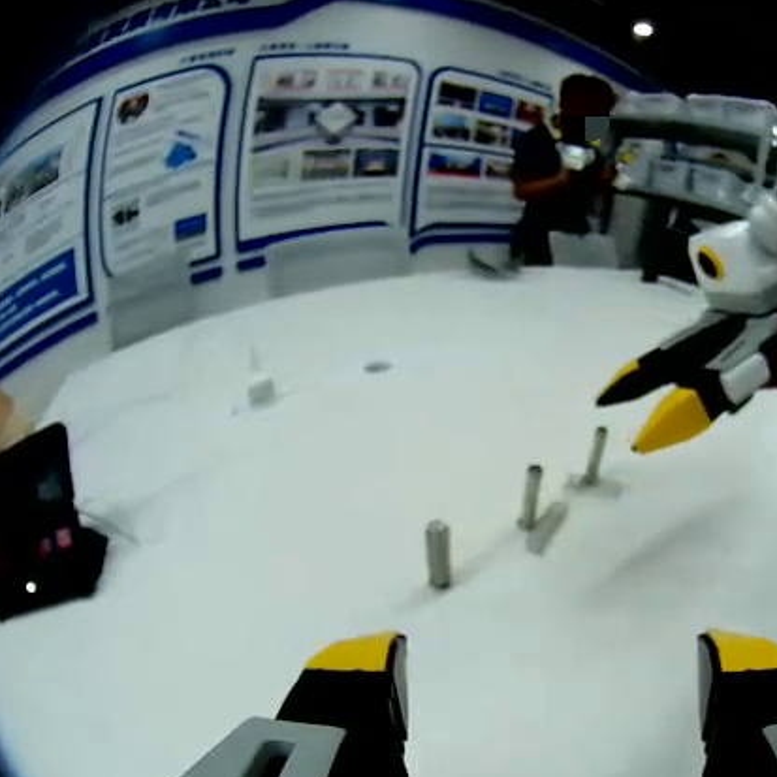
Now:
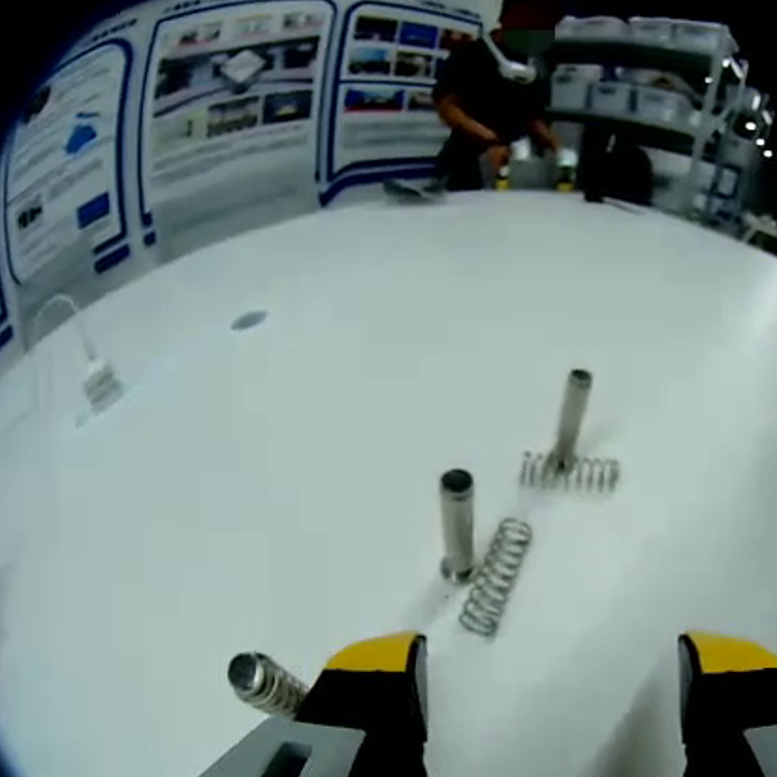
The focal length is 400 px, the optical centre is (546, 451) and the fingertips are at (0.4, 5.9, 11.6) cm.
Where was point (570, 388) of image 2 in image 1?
[596, 438]
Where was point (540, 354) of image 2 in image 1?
[584, 408]
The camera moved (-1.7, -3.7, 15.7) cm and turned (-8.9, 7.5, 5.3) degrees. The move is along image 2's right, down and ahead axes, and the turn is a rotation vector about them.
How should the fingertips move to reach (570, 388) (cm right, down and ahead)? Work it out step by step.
Match in image 1: (596, 438)
Lens distortion: small
With the camera's turn undone = (596, 438) rotated by (8.9, -7.5, -5.3) degrees = (539, 373)
Shift in x = 539 - 570 = -31 px
Pixels from centre = 539 - 546 = -7 px
Depth = (focal length × move right - pixels from centre × move ahead) / shift = (400 × (-1.7) - (-7) × 15.7) / (-31) = (-680 - (-109.9)) / (-31) = -570.1 / (-31) = 18.4 cm
Right of the camera = (x - centre x) × depth / focal length = (570 - 546) × 18.4 / 400 = 1.1 cm
Down from the camera = (y - centre y) × depth / focal length = (388 - 451) × 18.4 / 400 = -2.9 cm
From the fingertips = (right, down, depth) - fingertips = (1.1, -2.9, 18.4) - (0.4, 5.9, 11.6) = (0.7, -8.8, 6.8) cm
Between the fingers? no
